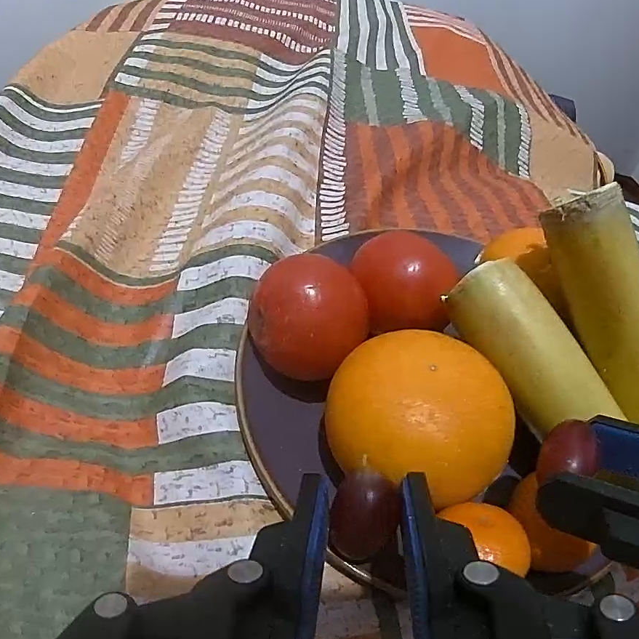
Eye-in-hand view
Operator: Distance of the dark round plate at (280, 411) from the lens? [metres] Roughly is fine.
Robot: 0.15
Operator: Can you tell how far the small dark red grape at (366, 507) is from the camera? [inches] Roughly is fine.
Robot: 5
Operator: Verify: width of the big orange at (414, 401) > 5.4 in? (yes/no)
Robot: No
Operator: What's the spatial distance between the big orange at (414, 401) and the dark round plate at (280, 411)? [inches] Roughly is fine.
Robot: 2
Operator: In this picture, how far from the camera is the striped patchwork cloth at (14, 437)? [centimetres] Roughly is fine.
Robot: 13
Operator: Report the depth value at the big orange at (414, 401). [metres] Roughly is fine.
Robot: 0.13
